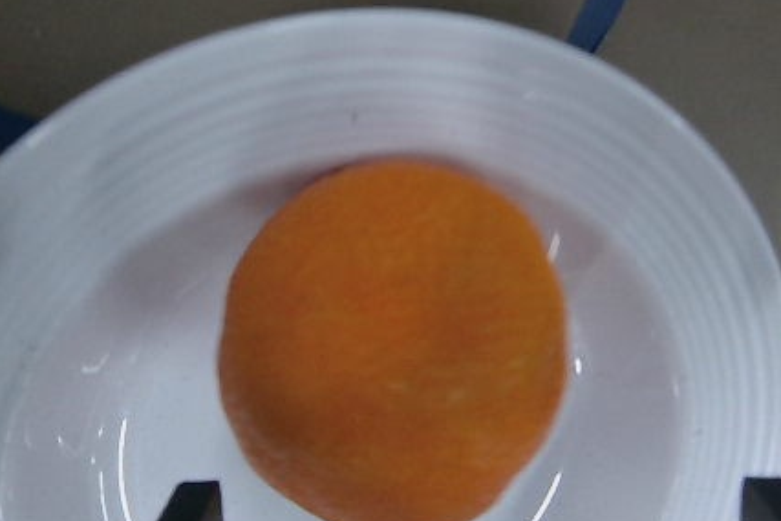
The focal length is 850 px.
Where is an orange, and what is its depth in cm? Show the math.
Position in the image: (392, 344)
Edges: (291, 499), (496, 192)
Size in the image = √((496 - 291)² + (499 - 192)²) = 369 px
Physical size ≈ 8.2 cm
Depth = focal length × physical size / size in the image = 850 × 8.2 / 369 = 18.9 cm
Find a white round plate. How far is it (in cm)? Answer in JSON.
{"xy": [33, 403], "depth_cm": 18.9}
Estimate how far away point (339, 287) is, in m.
0.17
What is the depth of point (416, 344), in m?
0.17
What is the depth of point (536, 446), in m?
0.20
